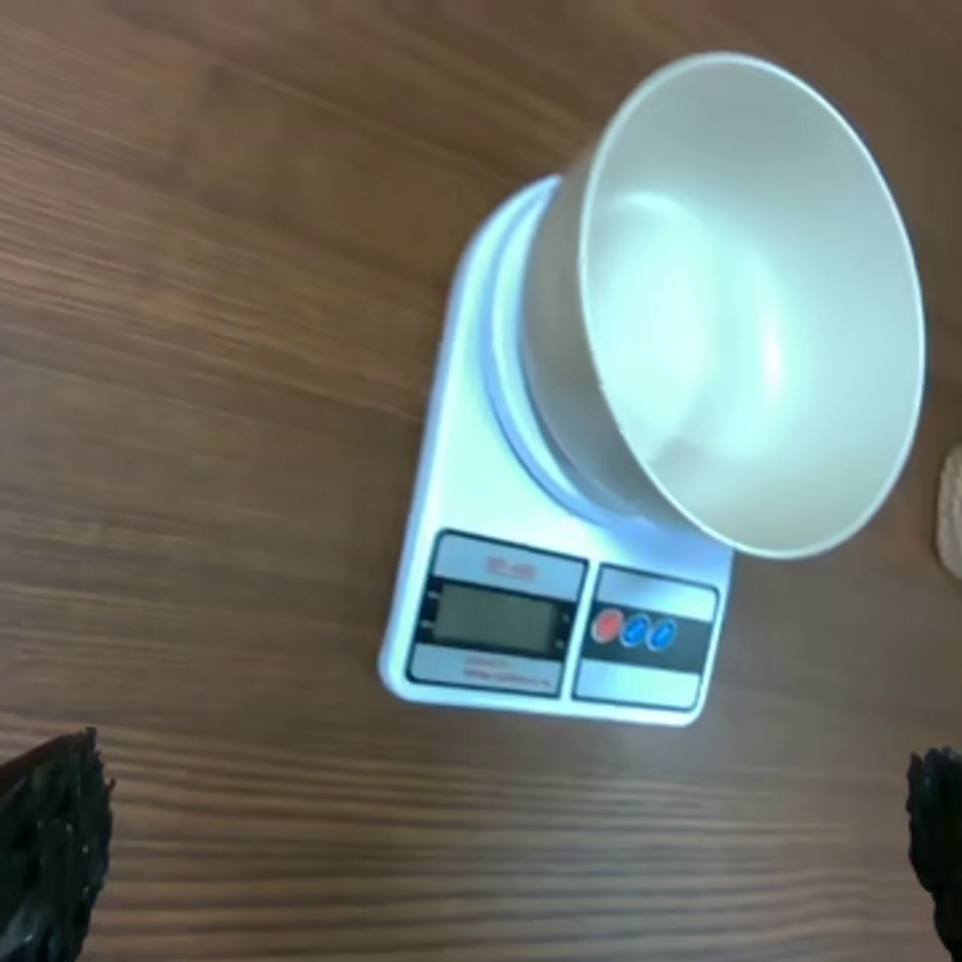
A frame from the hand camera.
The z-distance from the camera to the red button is 13.7 inches.
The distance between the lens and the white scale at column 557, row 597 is 13.1 inches.
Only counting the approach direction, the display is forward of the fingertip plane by 7.6 inches.
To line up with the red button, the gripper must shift right.
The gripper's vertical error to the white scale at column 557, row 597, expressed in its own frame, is 4.5 inches down.
